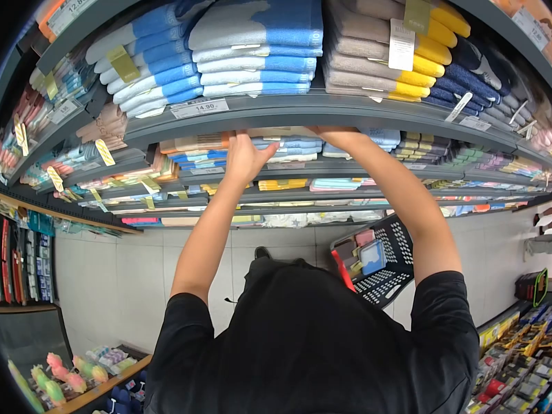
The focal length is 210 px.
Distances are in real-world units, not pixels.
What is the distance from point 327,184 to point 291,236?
0.955 meters

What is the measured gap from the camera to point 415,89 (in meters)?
0.264

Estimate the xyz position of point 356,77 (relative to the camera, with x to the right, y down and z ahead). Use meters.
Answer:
(0.121, -0.202, 0.267)

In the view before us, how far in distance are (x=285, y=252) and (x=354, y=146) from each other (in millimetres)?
1298

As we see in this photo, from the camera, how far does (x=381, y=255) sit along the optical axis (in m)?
1.342

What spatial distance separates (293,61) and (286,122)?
0.208 meters

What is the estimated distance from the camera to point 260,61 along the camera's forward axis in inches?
9.94

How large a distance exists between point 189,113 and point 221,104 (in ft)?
0.204

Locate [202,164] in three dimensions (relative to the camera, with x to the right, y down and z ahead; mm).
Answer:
(-215, -124, 581)

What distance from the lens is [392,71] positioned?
0.238m

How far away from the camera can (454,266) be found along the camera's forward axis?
0.224 metres

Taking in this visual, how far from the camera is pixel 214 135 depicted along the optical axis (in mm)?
461

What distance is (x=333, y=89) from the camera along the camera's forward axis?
1.008 feet

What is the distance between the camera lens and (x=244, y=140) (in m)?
0.396

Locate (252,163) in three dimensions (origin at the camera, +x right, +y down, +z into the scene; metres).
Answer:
(-0.045, -0.085, 0.403)

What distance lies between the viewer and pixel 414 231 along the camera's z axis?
0.998 ft
